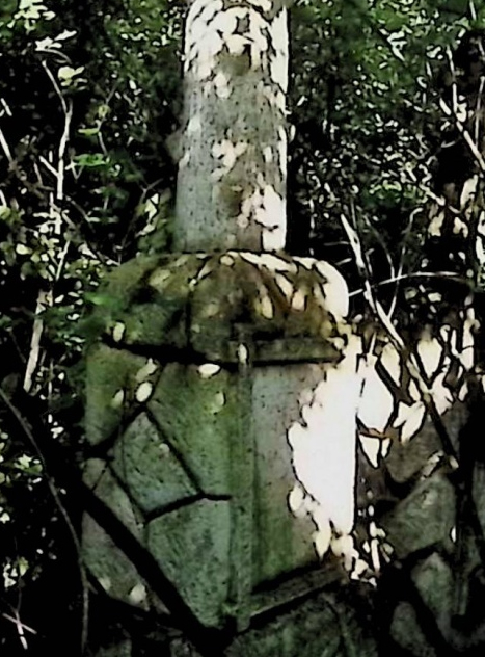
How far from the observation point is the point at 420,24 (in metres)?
1.60

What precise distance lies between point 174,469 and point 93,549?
14 cm

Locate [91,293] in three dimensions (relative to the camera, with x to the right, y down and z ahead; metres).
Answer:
(-0.19, -0.04, 1.39)

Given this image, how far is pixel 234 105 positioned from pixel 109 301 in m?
0.30

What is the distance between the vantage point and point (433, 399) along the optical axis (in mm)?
1661

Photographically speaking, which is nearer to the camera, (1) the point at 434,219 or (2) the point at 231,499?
(2) the point at 231,499

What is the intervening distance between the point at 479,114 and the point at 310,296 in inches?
16.3

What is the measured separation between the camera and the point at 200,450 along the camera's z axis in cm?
133

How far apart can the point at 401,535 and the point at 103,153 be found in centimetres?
67

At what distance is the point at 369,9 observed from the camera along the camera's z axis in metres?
1.54

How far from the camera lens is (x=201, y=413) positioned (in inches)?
52.6

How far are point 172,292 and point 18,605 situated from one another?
427 millimetres

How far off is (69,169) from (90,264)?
0.13m

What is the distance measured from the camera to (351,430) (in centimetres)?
150

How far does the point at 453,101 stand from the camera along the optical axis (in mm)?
1614

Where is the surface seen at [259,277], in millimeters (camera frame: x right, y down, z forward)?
(21, -65, 1379)

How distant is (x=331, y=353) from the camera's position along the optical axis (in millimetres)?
1455

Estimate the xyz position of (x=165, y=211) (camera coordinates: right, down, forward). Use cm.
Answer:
(-10, -15, 141)

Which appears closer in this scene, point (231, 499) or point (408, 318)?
point (231, 499)

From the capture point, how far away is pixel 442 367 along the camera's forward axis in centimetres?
168
